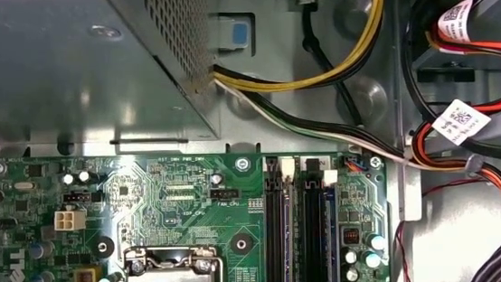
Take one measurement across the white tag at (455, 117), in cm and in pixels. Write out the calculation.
Physical size ≈ 1.4 cm
Opposite edges: (446, 108), (474, 134)
Apparent size = √((474 - 446)² + (134 - 108)²) = 38 px
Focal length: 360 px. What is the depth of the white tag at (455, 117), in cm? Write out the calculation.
Distance = focal length × physical size / apparent size = 360 × 1.4 / 38 = 13.3 cm
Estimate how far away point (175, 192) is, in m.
0.195
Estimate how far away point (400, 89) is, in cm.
20.7
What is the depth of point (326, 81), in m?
0.163
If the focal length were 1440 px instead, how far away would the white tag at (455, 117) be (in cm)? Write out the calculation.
Distance = focal length × physical size / apparent size = 1440 × 1.4 / 38 = 53.1 cm
